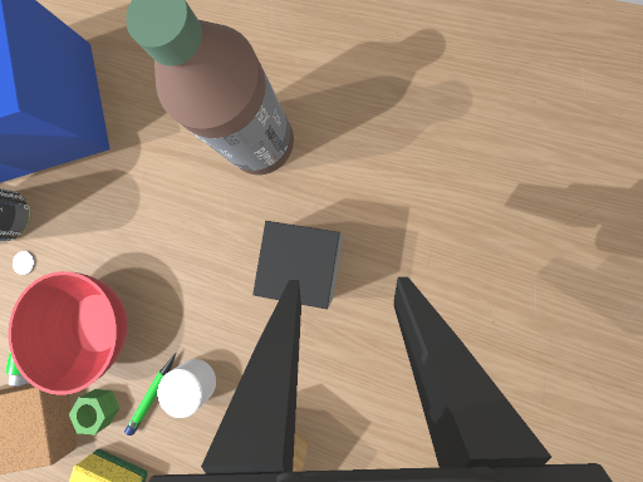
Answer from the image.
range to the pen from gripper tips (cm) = 26
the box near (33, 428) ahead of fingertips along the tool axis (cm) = 4
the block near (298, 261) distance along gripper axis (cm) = 8
